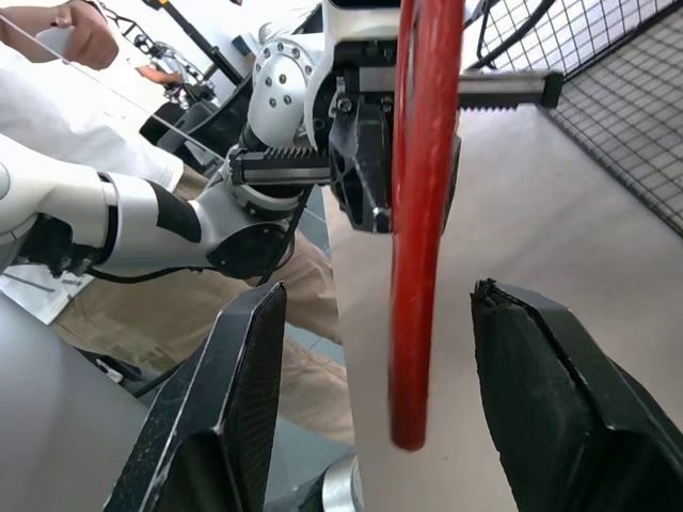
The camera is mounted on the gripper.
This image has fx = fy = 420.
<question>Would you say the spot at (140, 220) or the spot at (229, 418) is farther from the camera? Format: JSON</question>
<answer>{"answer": "spot at (140, 220)"}</answer>
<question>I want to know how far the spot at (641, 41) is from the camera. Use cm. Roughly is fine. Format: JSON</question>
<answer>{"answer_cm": 34}</answer>
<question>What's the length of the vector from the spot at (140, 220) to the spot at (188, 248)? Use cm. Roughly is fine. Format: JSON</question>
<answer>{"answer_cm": 4}</answer>
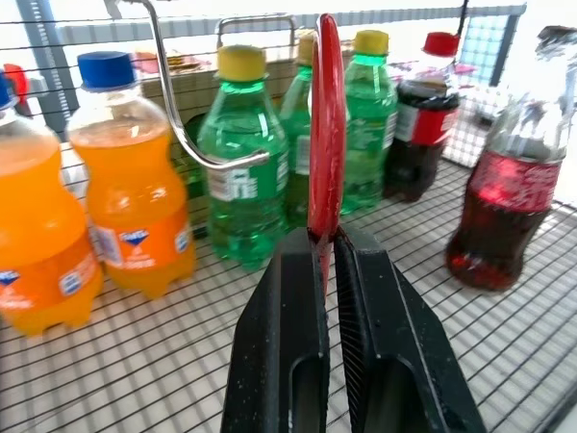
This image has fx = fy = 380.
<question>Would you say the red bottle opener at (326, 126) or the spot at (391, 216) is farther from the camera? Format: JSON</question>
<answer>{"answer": "spot at (391, 216)"}</answer>
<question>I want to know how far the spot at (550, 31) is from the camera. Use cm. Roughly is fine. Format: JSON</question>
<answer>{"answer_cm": 24}</answer>
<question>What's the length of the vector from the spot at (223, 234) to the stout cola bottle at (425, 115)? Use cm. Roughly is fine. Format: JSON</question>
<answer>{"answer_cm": 22}</answer>
